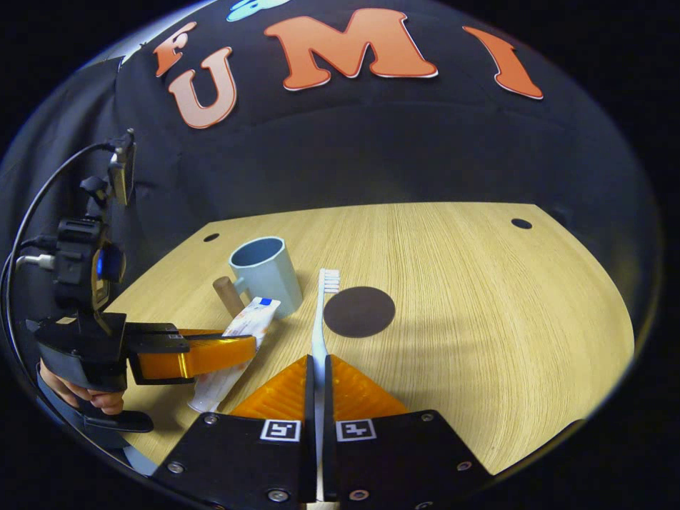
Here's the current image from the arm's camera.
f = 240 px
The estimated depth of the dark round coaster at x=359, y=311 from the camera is 28.5 cm.
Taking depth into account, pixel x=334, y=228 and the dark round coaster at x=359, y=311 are 28.5 cm apart.
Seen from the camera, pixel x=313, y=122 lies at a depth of 48.1 cm.
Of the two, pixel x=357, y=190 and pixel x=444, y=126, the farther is pixel x=357, y=190.
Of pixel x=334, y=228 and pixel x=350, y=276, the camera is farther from pixel x=334, y=228.
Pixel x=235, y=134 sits 53.5 cm from the camera.
